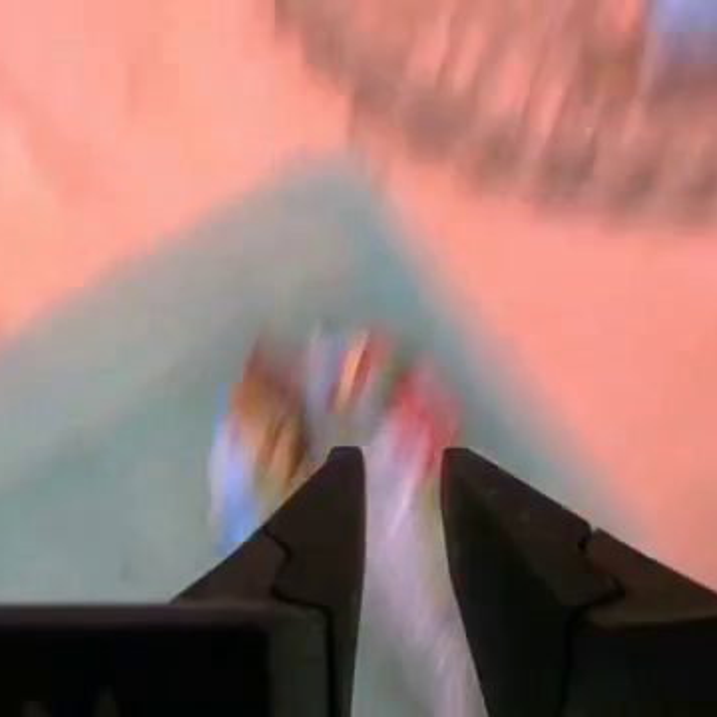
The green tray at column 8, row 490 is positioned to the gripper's left.
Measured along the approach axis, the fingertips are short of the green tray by 9.2 cm.
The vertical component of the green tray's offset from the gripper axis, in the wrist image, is 6.2 cm down.
